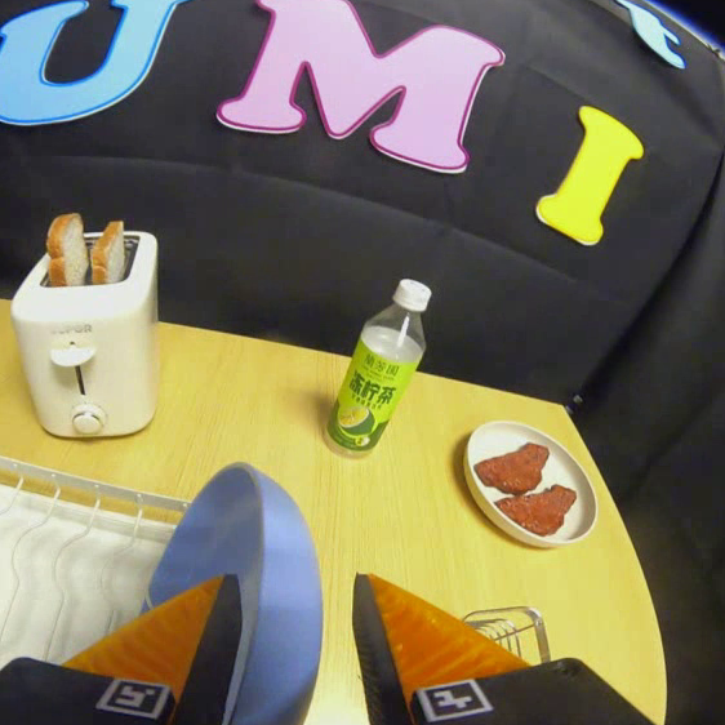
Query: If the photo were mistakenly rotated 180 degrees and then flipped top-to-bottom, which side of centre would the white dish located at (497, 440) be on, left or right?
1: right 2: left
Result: 2
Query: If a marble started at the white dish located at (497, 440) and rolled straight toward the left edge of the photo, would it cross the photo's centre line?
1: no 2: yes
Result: 2
